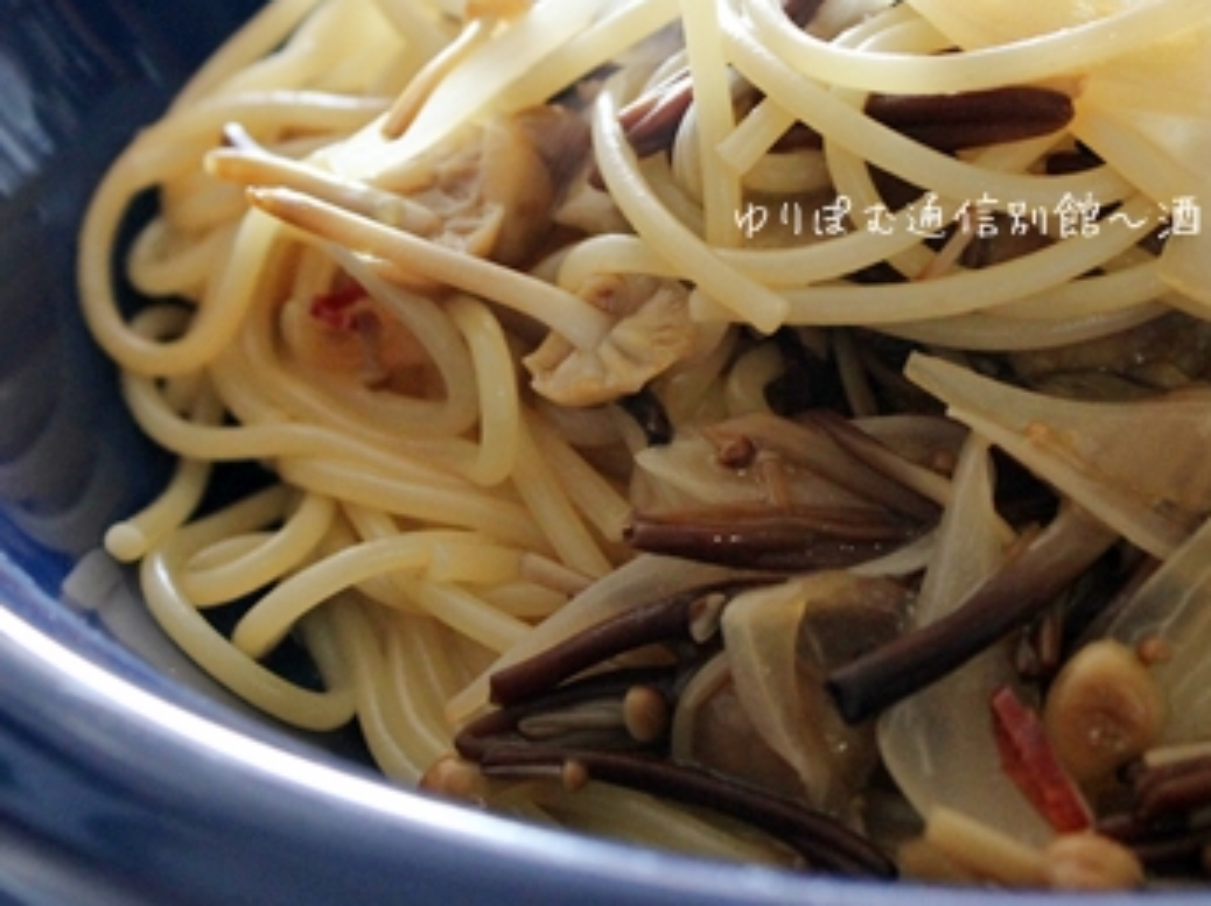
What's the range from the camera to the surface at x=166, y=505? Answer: 25.0 centimeters
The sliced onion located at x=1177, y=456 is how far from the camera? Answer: 21.2 centimeters
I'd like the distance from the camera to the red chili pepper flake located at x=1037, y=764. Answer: 19.8 centimeters
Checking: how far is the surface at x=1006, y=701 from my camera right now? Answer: 20.2 centimeters
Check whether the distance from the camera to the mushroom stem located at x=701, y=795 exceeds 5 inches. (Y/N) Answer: Y
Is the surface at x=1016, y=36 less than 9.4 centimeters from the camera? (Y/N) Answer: N
